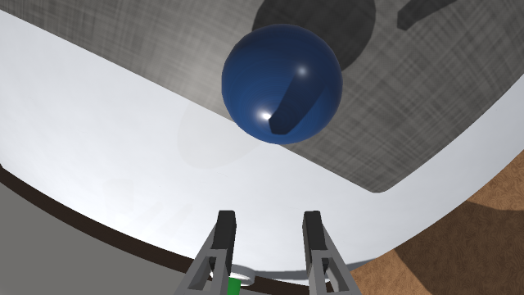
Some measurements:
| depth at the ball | 10 cm |
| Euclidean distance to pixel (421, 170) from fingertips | 19 cm |
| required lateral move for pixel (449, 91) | right |
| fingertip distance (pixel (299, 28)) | 9 cm |
